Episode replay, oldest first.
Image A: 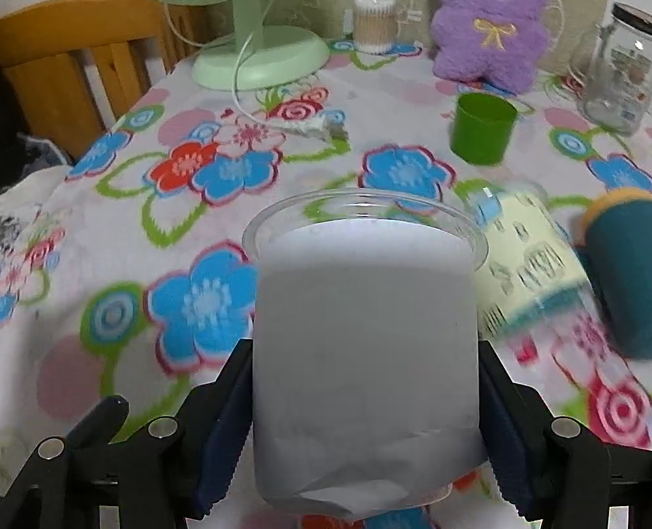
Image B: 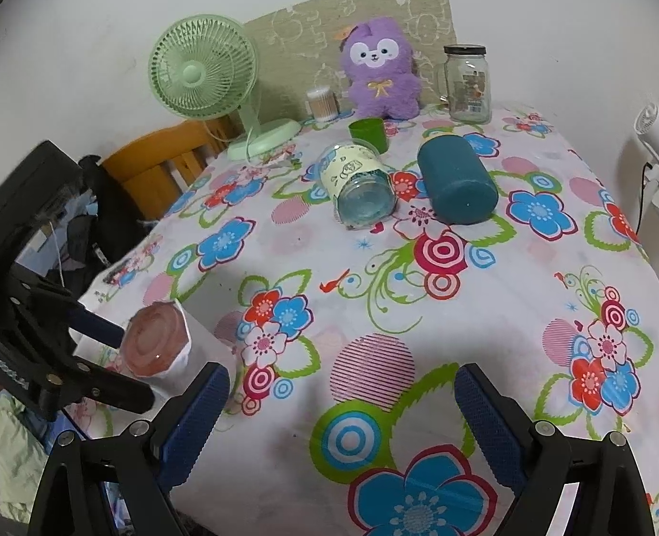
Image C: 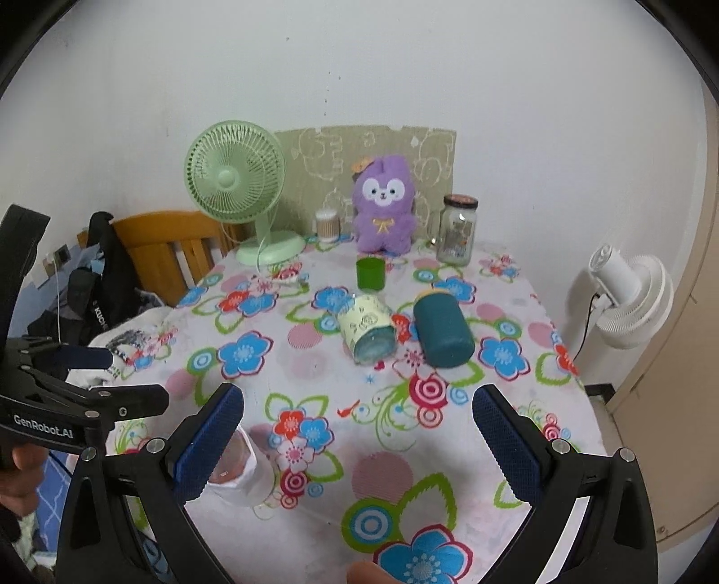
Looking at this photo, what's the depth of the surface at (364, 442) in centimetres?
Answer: 26.2 centimetres
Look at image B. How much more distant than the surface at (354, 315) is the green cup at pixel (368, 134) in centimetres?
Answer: 15.6 centimetres
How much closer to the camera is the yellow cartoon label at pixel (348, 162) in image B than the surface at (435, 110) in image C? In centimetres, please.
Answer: 22.5 centimetres
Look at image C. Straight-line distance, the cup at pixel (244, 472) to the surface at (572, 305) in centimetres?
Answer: 97.7 centimetres
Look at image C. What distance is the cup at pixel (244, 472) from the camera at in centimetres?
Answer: 17.6 centimetres
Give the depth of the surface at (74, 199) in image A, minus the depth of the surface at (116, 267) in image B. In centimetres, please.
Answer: -29.7 centimetres
